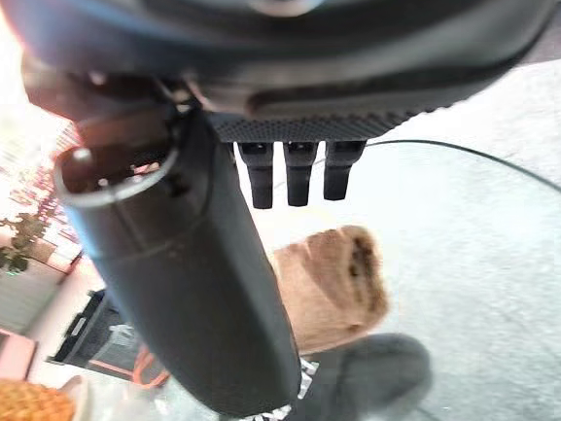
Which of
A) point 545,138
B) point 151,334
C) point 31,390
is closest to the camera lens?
point 151,334

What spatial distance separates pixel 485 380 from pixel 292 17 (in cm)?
47.9

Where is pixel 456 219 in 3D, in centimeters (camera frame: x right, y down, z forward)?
(32.8, 1.7, 55.5)

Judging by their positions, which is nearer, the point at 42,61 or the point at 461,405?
the point at 42,61

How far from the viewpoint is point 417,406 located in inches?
15.63

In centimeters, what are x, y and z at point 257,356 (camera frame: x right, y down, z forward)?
(-0.6, 4.0, 7.9)

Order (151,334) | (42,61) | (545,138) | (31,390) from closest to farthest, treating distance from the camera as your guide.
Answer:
(42,61)
(151,334)
(31,390)
(545,138)

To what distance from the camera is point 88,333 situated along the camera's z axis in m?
0.76

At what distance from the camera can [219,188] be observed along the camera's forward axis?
0.06m

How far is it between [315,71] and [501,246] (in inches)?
21.40

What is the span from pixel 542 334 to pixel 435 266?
175 millimetres

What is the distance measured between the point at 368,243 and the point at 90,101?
0.19m

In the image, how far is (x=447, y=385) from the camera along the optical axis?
390 mm

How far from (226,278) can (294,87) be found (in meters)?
0.04

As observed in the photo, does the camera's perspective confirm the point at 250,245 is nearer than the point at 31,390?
Yes

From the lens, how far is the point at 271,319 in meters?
0.08

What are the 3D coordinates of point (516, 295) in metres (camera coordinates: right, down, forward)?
(0.327, 0.117, 0.408)

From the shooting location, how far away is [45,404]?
1.146 ft

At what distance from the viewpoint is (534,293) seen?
1.300 feet

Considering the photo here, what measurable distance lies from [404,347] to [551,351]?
170mm

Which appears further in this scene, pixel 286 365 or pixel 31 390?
pixel 31 390

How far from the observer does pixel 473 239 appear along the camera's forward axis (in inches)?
19.92

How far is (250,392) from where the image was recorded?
0.09 m
